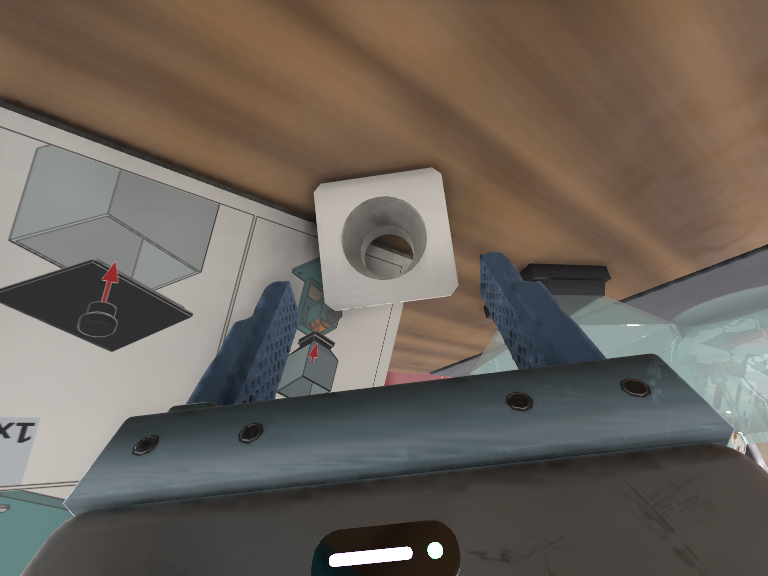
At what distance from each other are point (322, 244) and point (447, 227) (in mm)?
61

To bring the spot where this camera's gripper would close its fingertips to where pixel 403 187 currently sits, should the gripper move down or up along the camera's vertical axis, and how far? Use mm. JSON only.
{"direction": "up", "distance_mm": 49}

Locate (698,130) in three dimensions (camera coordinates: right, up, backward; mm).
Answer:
(153, 77, -182)

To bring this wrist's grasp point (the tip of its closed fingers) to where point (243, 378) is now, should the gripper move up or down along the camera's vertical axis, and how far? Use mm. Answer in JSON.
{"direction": "down", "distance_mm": 26}

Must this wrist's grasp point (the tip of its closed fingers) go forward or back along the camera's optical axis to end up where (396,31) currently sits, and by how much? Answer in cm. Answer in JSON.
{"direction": "back", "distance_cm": 3.6}

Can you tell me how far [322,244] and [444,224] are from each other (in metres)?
0.060

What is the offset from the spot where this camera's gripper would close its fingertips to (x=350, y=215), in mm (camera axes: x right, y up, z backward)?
(-18, 36, -23)

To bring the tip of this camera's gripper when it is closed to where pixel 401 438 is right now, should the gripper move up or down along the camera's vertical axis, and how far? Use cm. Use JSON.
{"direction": "down", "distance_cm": 2.6}

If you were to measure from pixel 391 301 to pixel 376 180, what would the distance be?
0.061 meters

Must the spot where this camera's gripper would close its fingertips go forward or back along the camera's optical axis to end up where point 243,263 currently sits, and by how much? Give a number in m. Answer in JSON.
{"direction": "forward", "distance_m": 0.024}

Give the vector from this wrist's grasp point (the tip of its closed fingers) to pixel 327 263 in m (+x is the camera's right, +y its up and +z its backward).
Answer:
(-0.029, 0.012, -0.018)

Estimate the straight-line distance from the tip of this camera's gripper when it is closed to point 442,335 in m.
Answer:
0.268

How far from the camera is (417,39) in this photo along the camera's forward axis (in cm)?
13.1

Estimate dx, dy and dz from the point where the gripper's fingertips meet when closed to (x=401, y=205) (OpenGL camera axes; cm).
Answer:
(0.8, 4.2, -2.6)

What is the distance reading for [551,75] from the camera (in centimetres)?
14.9

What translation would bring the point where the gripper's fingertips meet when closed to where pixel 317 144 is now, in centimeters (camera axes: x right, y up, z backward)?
(-3.1, 6.4, -0.4)

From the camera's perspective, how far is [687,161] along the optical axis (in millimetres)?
201

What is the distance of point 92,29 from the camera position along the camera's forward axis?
119mm

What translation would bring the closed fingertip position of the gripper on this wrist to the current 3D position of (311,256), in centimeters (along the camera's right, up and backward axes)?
(-4.2, 1.7, -4.6)

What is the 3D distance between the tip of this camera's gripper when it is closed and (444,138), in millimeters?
73
